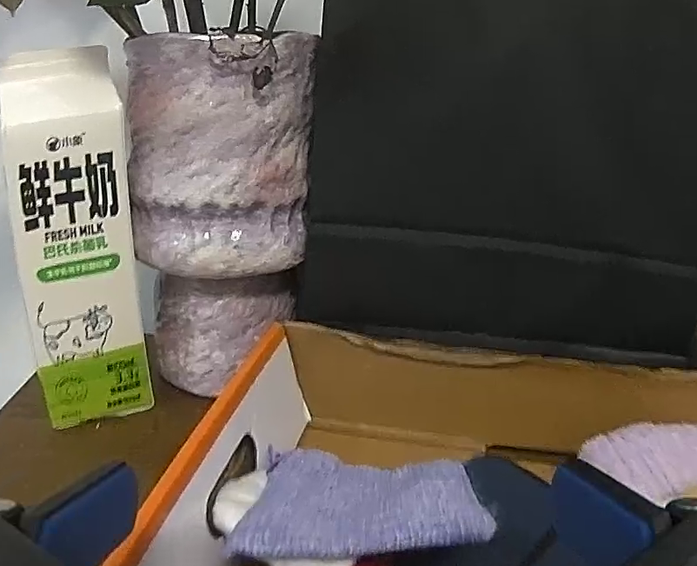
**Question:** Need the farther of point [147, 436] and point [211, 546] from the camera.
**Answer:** Point [147, 436].

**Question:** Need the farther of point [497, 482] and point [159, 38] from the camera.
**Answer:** Point [159, 38].

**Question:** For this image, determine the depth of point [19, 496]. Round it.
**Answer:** 0.32 m.

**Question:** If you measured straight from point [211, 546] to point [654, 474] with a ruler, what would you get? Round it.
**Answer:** 0.22 m.

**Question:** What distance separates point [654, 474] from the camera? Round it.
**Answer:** 0.30 m.

